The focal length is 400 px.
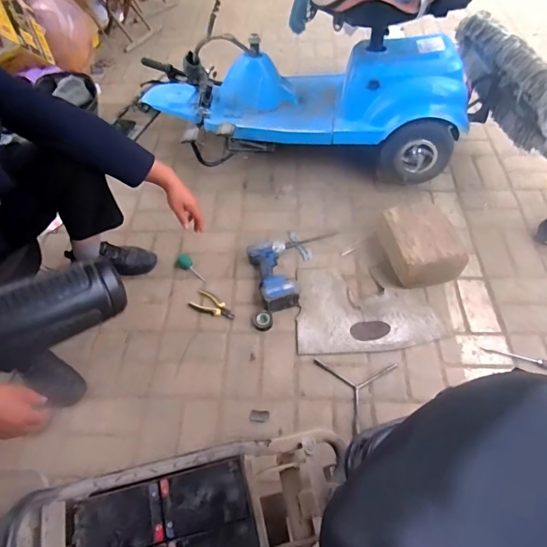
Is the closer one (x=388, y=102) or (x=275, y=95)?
(x=388, y=102)

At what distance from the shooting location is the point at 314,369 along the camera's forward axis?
43.25 inches

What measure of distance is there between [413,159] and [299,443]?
100.7 cm

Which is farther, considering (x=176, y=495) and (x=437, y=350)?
(x=437, y=350)

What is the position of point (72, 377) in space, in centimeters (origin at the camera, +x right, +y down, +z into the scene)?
(-54.4, 28.2, 109.4)

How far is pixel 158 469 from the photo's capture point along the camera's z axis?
28.19 inches

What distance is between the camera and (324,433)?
72.4 cm

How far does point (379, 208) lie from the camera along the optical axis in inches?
56.46

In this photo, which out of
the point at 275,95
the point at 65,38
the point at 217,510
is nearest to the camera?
the point at 217,510

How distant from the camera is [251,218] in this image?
142.7cm

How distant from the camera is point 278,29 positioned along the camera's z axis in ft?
7.064

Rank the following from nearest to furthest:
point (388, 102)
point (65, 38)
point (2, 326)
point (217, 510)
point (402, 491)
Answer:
1. point (2, 326)
2. point (402, 491)
3. point (217, 510)
4. point (388, 102)
5. point (65, 38)

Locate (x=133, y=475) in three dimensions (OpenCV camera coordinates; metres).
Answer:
(-0.246, 0.356, 0.712)

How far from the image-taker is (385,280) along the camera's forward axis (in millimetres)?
1240

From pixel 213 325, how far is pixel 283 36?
1.692 metres

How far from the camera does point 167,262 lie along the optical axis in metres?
1.354

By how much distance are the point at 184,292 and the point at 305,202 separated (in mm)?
542

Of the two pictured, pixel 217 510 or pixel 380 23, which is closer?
pixel 217 510

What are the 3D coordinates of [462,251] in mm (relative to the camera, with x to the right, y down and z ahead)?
(534, -62, 1143)

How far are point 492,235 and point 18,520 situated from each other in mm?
1472

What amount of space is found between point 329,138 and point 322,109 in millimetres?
207

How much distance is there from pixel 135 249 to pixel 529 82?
122.5cm

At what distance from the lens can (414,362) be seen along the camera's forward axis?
1.143 metres
